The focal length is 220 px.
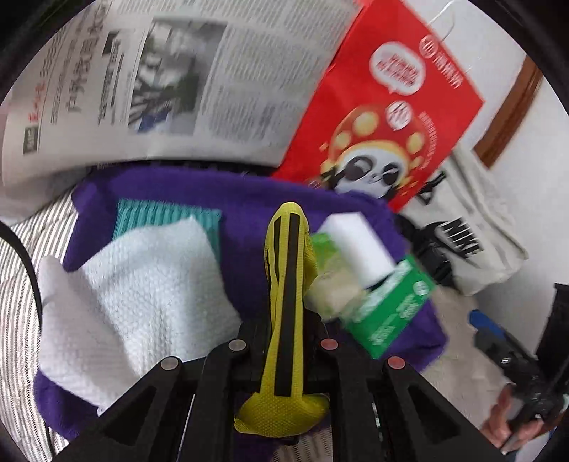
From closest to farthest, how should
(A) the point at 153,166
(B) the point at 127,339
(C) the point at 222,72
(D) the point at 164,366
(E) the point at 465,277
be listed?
(D) the point at 164,366 < (B) the point at 127,339 < (C) the point at 222,72 < (A) the point at 153,166 < (E) the point at 465,277

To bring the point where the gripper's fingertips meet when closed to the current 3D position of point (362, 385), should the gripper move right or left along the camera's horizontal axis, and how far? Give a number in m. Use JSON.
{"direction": "right", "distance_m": 0.026}

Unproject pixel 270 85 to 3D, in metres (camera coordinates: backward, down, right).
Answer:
(-0.147, -0.135, -0.009)

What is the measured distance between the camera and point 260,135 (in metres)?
0.185

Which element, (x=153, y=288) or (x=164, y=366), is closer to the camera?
(x=164, y=366)

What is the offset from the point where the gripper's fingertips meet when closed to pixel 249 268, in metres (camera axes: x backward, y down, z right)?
(-0.049, -0.016, -0.026)

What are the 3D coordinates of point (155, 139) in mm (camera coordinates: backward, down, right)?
(-146, -90, -106)

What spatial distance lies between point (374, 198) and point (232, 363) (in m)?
0.263

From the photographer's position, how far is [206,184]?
0.182 metres

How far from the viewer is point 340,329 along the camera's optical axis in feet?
0.583

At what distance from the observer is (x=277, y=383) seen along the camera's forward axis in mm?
63

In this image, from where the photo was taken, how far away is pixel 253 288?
0.170 m

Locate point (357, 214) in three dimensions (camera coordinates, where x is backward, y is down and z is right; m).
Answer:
(-0.241, -0.037, 0.089)

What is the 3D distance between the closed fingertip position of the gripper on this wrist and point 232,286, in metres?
0.050

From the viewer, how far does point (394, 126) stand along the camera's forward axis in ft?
0.642

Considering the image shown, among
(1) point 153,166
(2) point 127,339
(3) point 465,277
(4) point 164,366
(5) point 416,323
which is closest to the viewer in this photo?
(4) point 164,366

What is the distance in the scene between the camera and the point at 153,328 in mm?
94

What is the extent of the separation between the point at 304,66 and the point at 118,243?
19.1 centimetres

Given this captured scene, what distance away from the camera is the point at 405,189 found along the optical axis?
0.933 feet

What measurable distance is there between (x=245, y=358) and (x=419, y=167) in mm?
312

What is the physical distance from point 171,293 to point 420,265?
0.356m

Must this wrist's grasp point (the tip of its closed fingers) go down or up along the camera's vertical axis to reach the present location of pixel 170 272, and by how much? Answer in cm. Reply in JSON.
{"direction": "up", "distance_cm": 2.1}

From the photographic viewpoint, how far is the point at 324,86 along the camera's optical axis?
6.17 inches

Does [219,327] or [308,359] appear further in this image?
[219,327]

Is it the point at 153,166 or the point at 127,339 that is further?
the point at 153,166

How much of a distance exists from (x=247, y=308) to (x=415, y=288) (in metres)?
0.183

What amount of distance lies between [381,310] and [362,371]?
0.149 metres
